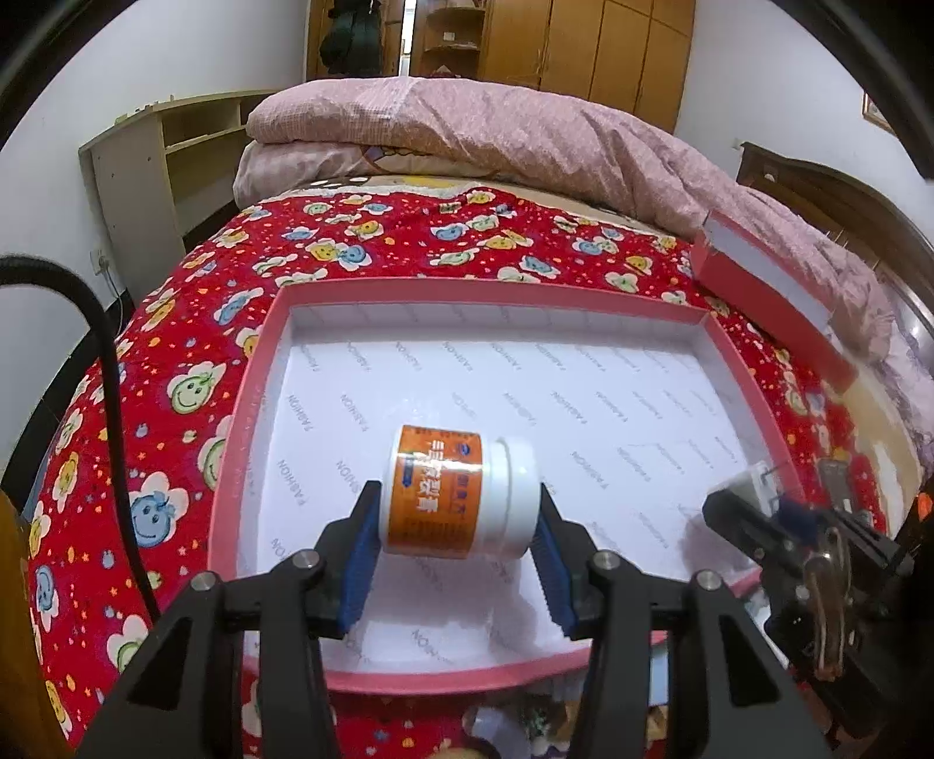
> Would tapping the shallow pink box near (257,374) from the left move it closer to the middle of the image?
yes
> For the shallow pink box near (257,374) to come late in a sideways sweep across the picture, which side should the sweep start on, right or left?
right
